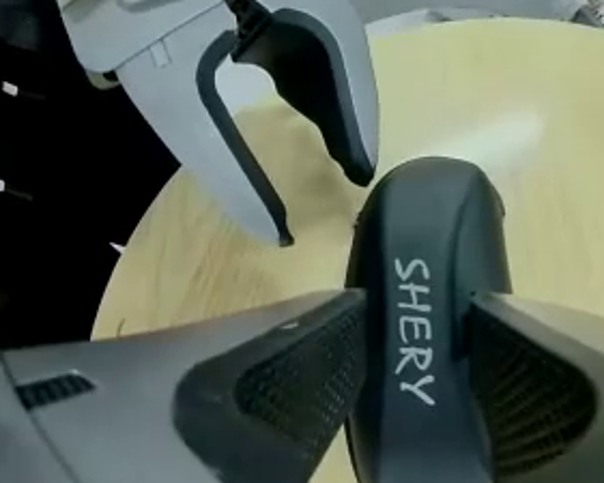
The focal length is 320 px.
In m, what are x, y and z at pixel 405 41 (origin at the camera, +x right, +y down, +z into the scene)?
(0.080, -0.169, 0.232)

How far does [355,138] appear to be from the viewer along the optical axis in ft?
0.49

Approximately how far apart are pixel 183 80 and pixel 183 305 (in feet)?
0.45

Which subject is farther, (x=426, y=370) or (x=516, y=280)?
(x=516, y=280)

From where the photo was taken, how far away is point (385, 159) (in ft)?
0.66

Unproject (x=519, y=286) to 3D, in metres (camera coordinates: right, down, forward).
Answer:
(0.108, 0.030, 0.148)

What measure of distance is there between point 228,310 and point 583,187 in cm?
22.3

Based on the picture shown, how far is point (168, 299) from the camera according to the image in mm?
216

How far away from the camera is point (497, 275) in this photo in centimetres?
11.5

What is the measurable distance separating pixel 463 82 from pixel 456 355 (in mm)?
194

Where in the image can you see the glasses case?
(420, 232)

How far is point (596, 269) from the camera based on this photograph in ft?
0.43

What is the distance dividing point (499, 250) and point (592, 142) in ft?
0.42

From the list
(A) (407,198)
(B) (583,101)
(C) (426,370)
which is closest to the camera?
(C) (426,370)

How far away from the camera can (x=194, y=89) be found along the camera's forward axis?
12.0cm

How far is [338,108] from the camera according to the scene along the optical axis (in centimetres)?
14.6

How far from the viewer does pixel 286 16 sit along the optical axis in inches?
4.83

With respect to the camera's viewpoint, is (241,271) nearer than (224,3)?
No
